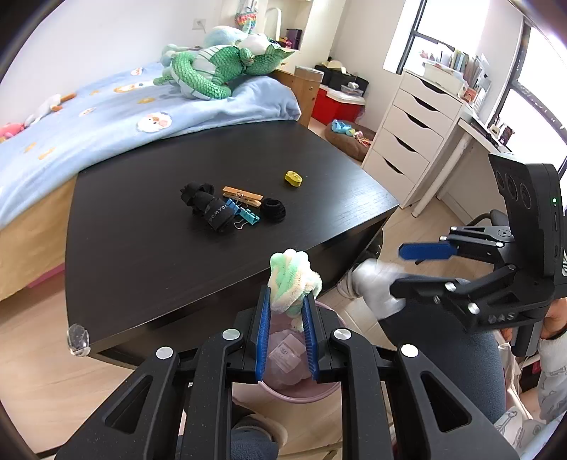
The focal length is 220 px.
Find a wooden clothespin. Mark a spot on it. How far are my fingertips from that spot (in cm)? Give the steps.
Where the fingertips would meet: pixel (285, 296), depth ~ 13.1 cm
Wooden clothespin: pixel (241, 195), depth ~ 30.9 cm
Ahead = object depth - fingertip depth = 30.9 - 13.1 = 17.8 cm
Right of the fingertips ~ -6.5 cm
Down from the fingertips ~ -10.0 cm
Distance = sqrt(ahead**2 + right**2 + down**2) = sqrt(17.8**2 + (-6.5)**2 + (-10.0)**2) = 21.4 cm
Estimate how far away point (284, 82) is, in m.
0.563
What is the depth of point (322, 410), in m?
0.452
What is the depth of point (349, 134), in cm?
130.9
